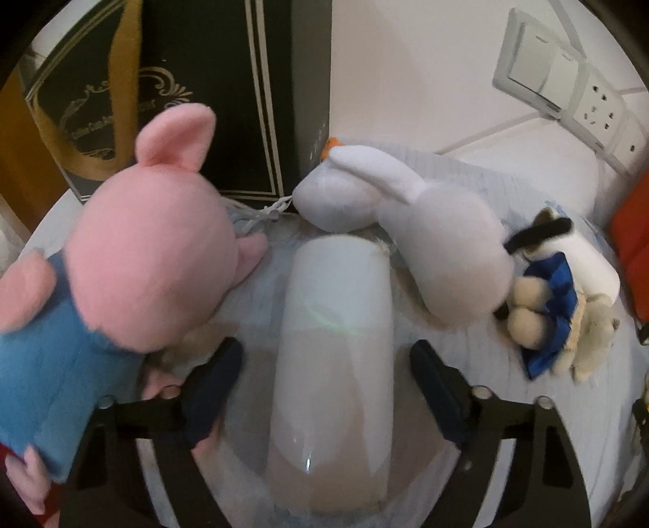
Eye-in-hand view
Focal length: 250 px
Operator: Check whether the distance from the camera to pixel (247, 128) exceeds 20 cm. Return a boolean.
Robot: false
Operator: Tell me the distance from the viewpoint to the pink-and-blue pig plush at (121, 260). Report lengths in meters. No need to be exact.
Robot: It's 0.07 m away.
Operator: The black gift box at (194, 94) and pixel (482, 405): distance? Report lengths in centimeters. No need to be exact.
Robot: They're about 16 cm apart.
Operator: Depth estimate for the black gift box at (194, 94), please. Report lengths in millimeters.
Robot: 78 mm or so.
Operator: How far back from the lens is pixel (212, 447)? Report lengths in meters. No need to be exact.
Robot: That's 0.09 m.
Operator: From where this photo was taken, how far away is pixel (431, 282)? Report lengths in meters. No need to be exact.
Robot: I'd estimate 0.11 m.
